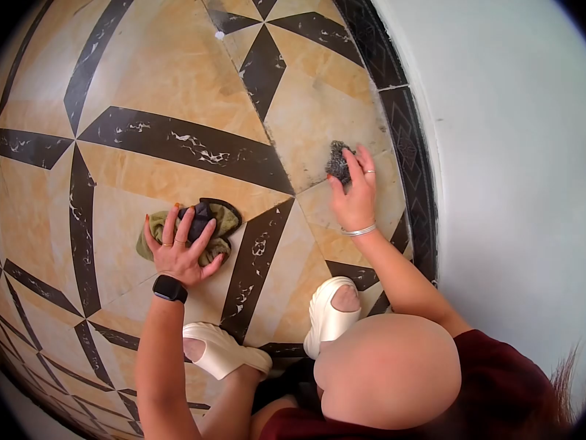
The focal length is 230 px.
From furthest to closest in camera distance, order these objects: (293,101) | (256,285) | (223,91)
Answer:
(256,285)
(293,101)
(223,91)

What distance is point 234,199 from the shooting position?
0.36m

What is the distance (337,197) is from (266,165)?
0.406 ft

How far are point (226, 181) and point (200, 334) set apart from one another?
0.32 meters

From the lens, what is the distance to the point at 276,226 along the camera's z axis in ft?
1.30

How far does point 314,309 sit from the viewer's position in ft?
1.54

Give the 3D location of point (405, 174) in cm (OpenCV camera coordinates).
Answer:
(22.7, -9.3, 41.0)

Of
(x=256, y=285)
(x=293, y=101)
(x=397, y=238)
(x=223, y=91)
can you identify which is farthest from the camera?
(x=397, y=238)

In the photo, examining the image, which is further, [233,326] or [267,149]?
[233,326]

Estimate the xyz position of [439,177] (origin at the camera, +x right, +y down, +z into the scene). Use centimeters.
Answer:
(25.1, -7.5, 32.3)

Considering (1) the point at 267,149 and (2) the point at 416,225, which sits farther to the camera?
(2) the point at 416,225

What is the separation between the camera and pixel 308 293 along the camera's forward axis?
0.48 meters

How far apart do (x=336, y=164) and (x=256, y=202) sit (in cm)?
14.5

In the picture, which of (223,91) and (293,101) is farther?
(293,101)

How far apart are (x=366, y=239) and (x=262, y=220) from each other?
0.575ft

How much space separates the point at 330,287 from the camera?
1.463 feet

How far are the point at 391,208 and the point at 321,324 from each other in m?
0.30

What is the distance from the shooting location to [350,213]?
0.33m

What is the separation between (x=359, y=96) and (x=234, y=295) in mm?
445

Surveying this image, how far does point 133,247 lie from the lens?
1.091 ft

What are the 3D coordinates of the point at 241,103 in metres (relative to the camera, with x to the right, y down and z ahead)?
(-0.079, -0.179, 0.306)

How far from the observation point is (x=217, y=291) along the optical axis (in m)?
0.41

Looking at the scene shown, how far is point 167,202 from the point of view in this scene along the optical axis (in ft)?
1.08
